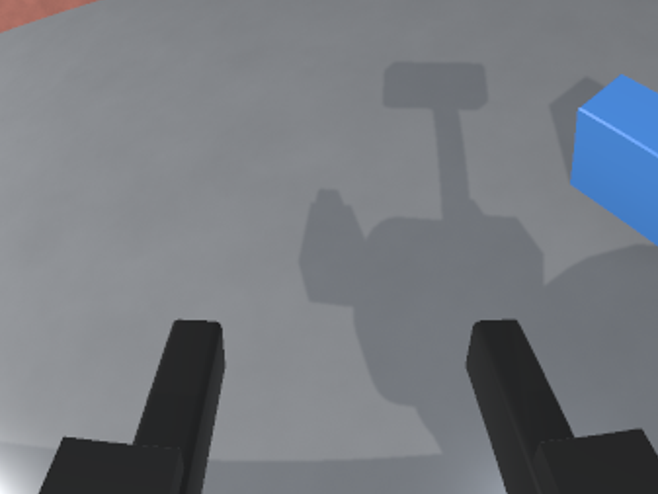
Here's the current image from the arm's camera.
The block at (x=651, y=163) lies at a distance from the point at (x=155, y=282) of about 29 cm.
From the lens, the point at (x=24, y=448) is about 29 cm away.
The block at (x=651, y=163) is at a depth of 25 cm.
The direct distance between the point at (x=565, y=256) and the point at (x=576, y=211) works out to 3 cm.
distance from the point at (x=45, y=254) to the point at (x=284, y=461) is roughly 24 cm
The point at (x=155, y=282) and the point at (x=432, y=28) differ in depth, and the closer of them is the point at (x=155, y=282).
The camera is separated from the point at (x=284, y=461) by 26 cm.
